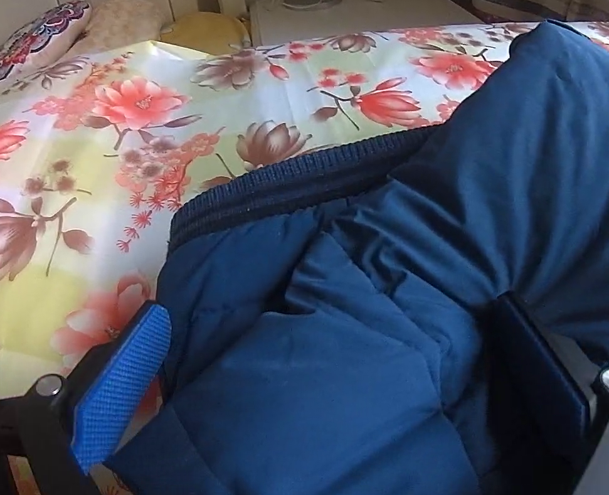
The white nightstand near x=381, y=8 — depth?
715 mm.
How far off is the flowered bed sheet near x=47, y=172 from whoever took this picture?
204 mm.
How far are the point at x=525, y=416 and the white nightstand near x=381, y=8 from each other?
854 mm.
